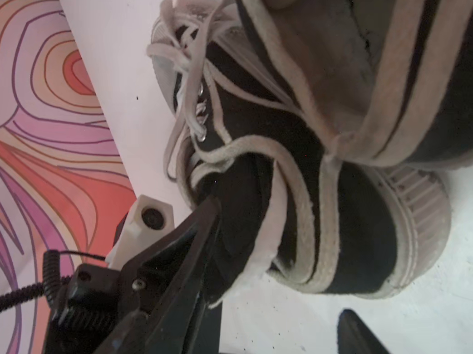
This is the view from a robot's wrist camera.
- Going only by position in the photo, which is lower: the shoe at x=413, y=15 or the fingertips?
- The fingertips.
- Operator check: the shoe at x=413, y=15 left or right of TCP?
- Right.
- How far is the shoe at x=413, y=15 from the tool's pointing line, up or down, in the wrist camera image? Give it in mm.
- 83 mm up.
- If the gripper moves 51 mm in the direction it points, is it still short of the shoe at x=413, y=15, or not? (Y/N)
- N.
